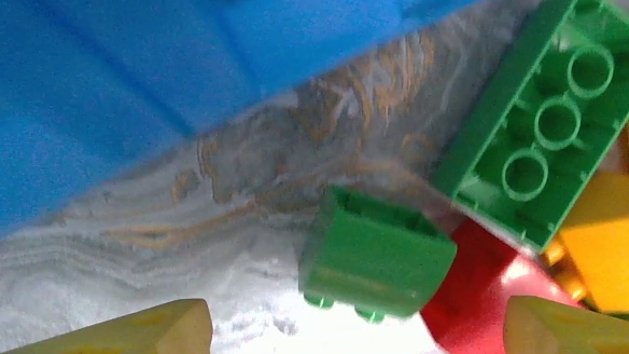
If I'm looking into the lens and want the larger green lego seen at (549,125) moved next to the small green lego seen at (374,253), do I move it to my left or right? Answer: right
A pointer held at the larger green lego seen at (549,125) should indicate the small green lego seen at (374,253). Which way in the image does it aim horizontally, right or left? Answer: left
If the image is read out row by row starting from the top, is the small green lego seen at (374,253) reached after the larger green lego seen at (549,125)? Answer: yes
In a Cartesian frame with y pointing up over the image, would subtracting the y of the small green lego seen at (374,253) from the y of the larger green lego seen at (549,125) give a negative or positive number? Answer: positive
